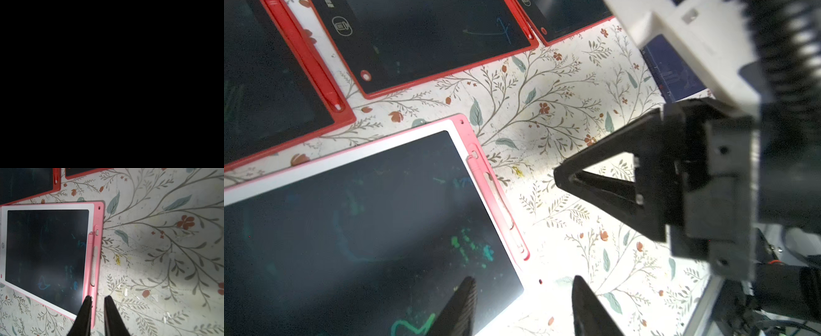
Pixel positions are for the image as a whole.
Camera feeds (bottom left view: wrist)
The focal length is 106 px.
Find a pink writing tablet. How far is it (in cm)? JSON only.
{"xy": [4, 240], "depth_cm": 26.7}
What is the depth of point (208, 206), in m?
0.11
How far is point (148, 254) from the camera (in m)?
0.14
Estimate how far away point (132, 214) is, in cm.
14.3
